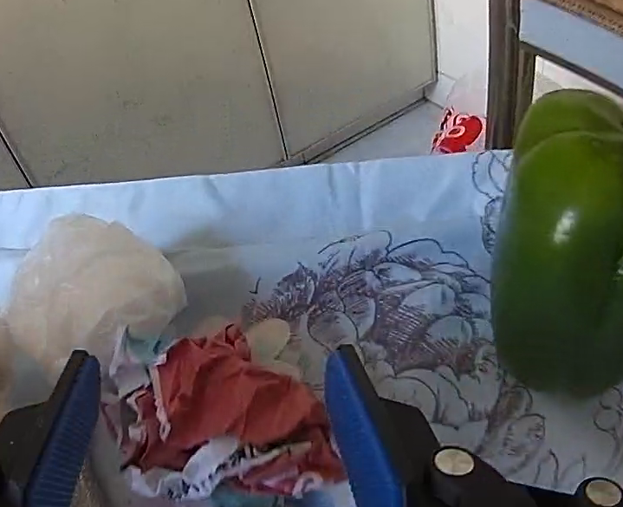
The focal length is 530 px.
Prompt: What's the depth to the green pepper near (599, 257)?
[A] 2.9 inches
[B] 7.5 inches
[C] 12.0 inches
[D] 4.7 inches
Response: D

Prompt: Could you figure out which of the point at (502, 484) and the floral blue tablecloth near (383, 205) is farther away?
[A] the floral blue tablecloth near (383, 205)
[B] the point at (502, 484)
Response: A

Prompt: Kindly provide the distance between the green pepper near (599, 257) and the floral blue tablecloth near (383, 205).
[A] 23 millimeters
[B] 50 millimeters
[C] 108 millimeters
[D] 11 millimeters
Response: C

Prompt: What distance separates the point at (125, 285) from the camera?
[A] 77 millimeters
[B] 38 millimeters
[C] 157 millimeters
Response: C

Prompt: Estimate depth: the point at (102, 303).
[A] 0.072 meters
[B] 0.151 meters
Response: B

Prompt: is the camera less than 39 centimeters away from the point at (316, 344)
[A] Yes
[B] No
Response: A

